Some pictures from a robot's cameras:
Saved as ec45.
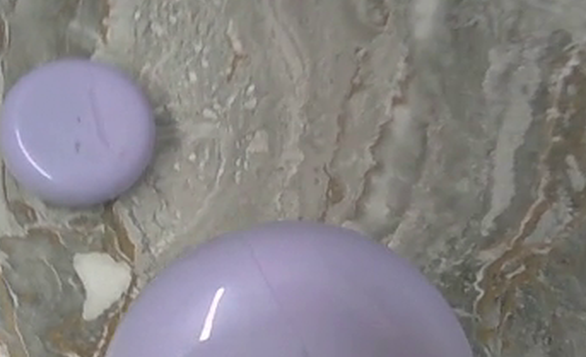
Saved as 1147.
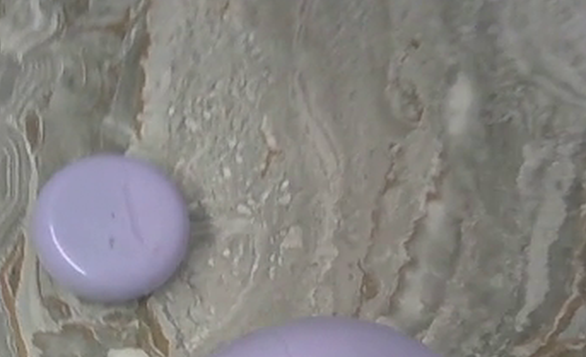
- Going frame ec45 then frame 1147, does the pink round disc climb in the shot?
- no
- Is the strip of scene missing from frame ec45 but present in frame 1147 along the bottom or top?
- top
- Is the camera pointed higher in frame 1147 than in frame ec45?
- yes
